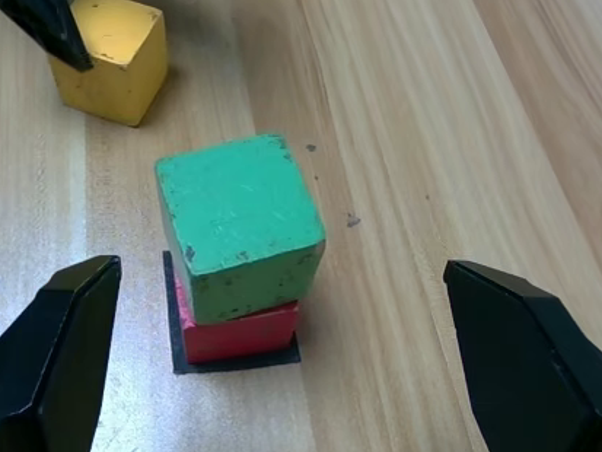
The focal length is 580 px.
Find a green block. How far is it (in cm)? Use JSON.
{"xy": [239, 225], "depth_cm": 16.9}
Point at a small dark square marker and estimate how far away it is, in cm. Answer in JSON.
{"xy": [271, 357], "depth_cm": 22.9}
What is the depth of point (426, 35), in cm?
32.3
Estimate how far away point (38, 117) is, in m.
0.281
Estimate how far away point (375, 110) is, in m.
0.295
